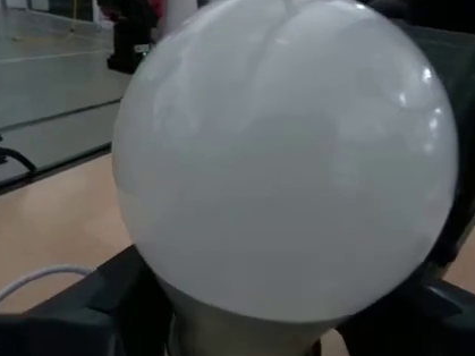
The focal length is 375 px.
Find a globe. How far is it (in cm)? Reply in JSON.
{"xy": [285, 155], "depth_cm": 5.0}
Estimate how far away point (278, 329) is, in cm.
5.9
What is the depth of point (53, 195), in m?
0.28
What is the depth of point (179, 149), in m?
0.06
